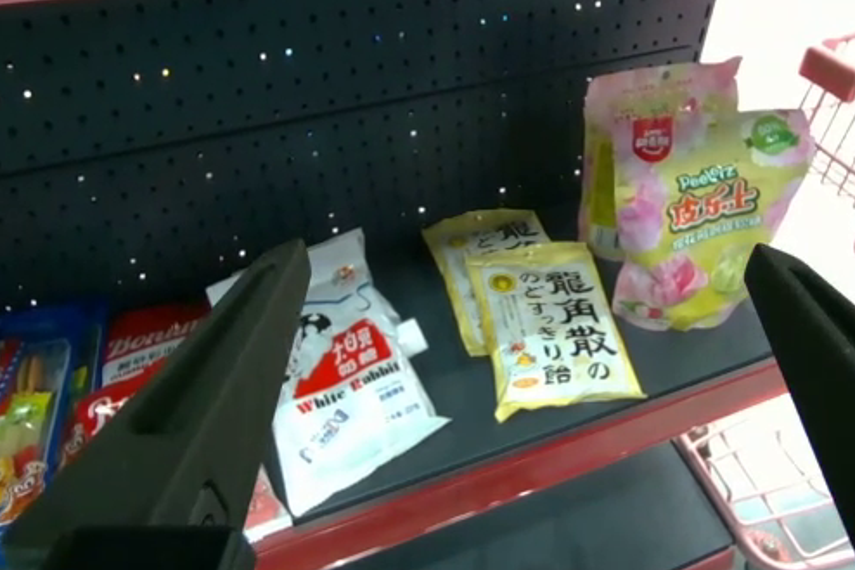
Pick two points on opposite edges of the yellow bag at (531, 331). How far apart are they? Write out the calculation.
Real size ≈ 12.2 cm
Endpoints: (486, 340), (611, 317)
Apparent size = √((611 - 486)² + (340 - 317)²) = 127 px
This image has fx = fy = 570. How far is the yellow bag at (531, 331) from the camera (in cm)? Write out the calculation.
Distance = focal length × real size / apparent size = 570 × 12.2 / 127 = 54.8 cm
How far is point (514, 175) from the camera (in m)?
0.653
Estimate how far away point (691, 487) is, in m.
0.852
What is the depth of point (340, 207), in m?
0.598
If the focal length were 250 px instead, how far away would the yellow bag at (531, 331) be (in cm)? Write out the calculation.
Distance = focal length × real size / apparent size = 250 × 12.2 / 127 = 24.0 cm
